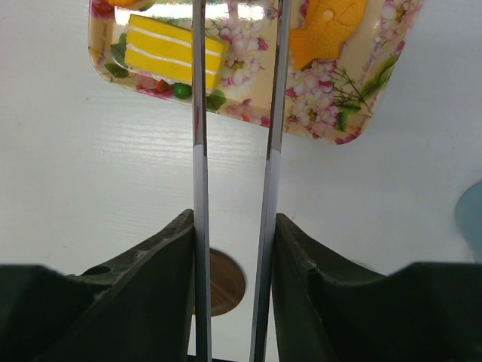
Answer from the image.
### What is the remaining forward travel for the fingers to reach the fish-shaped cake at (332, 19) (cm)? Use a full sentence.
The forward distance from the fingertips along the gripper's axis to the fish-shaped cake at (332, 19) is 11.8cm.

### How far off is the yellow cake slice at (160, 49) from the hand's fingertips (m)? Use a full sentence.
Measured from the fingertips, the yellow cake slice at (160, 49) is 0.125m away.

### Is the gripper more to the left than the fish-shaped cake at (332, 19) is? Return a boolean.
True

